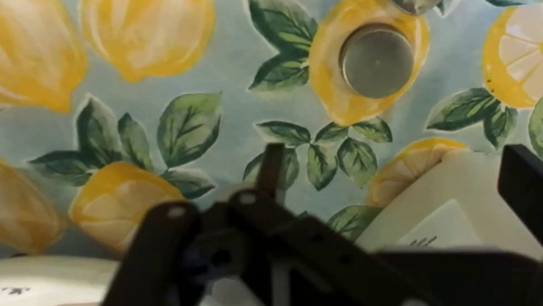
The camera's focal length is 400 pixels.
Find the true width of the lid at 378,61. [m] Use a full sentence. The physical width of the lid at 378,61 comes out to 0.042 m.
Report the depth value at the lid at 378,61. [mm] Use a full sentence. The range from the camera to the lid at 378,61 is 230 mm.
